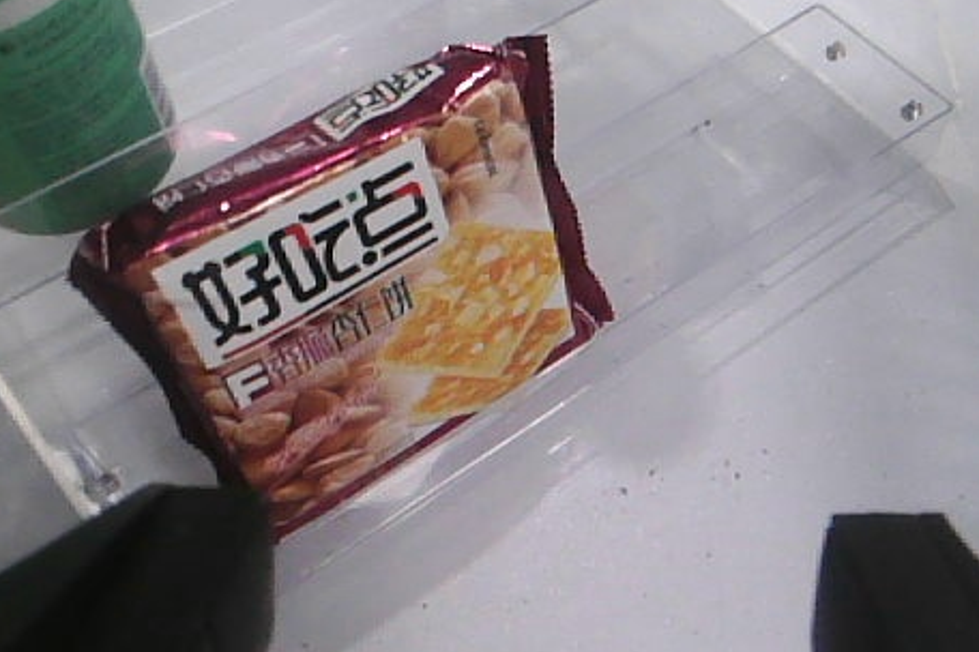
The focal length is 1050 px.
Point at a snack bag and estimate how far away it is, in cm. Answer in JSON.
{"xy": [329, 297], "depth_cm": 30.1}
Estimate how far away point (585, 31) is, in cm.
49.9
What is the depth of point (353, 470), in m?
0.340
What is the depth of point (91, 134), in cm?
28.1
